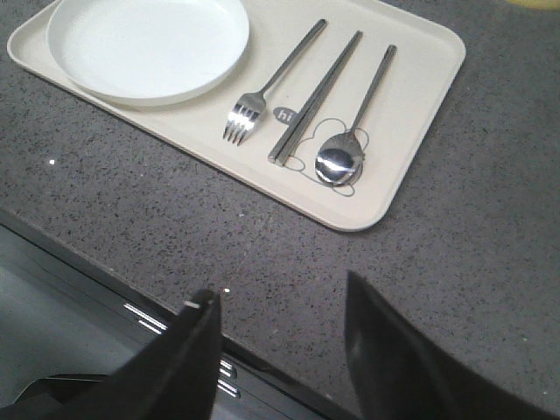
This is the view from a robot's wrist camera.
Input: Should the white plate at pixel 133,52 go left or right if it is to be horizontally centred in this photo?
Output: Right.
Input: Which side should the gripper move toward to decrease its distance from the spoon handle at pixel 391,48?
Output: Right.
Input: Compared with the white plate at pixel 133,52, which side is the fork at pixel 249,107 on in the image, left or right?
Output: Right.
